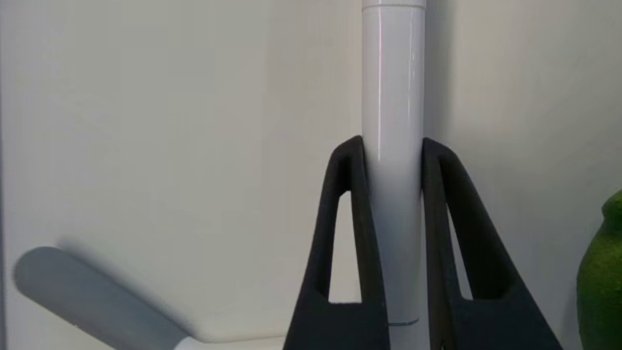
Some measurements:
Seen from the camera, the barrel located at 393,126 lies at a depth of 0.120 m.
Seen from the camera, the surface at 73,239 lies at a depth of 0.241 m.
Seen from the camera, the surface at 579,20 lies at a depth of 0.123 m.
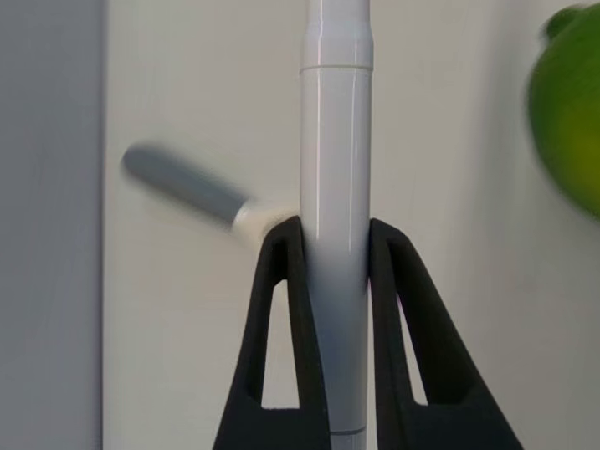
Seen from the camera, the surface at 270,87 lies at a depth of 0.292 m.
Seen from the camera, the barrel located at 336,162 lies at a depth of 0.119 m.
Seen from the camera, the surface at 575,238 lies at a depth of 0.226 m.
